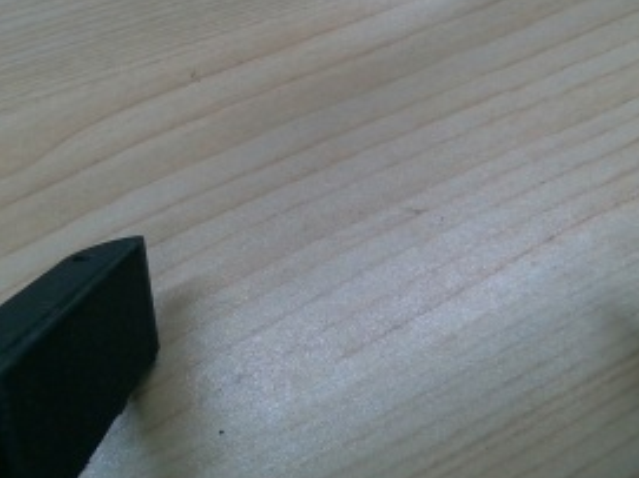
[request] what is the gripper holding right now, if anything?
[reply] it doesn't look like the gripper is holding anything.
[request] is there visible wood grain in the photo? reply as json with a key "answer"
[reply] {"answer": "yes"}
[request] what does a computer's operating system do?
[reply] it manages the computer's hardware and lets other programs run on it.
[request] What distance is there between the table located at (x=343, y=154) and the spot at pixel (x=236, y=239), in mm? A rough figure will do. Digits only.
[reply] 39
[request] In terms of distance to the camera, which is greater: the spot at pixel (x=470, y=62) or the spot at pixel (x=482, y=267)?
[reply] spot at pixel (x=470, y=62)
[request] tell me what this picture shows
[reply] a close view of a pale wooden surface with grain lines running diagonally, and a black gripper finger at the lower left.
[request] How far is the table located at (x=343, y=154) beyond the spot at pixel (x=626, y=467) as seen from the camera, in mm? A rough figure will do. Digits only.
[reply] 36
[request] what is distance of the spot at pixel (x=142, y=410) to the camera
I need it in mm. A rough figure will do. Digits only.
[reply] 123
